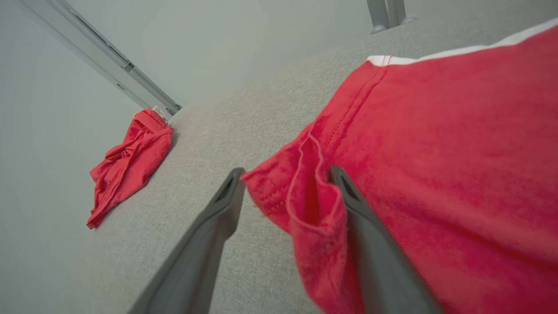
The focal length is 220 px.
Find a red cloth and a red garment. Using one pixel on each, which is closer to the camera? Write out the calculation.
Red cloth: pixel (120, 175), depth: about 37.6 cm
Red garment: pixel (415, 138), depth: about 10.4 cm
Comparison: 10.4 < 37.6
Answer: red garment
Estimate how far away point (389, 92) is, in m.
0.125
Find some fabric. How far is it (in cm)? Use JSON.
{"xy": [235, 125], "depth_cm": 31.4}
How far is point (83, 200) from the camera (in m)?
0.850
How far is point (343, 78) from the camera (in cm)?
24.8
